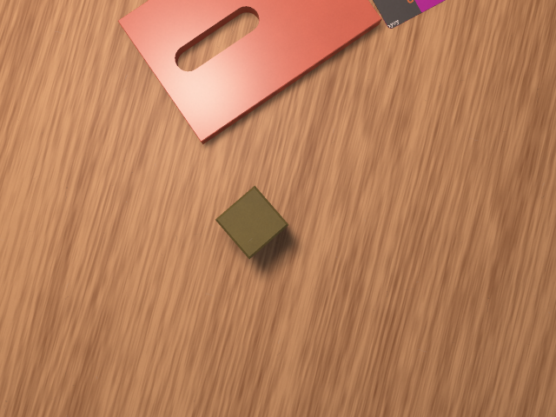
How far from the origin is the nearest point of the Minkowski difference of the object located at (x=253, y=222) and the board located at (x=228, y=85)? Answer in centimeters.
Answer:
4.9
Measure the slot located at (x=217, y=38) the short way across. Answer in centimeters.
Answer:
1.9
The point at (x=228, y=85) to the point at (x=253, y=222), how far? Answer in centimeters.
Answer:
10.2
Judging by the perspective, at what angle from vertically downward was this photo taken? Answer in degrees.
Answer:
3
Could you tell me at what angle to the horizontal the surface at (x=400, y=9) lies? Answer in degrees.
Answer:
0
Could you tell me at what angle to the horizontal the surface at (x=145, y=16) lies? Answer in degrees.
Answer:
0
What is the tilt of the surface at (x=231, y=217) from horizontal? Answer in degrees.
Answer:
0
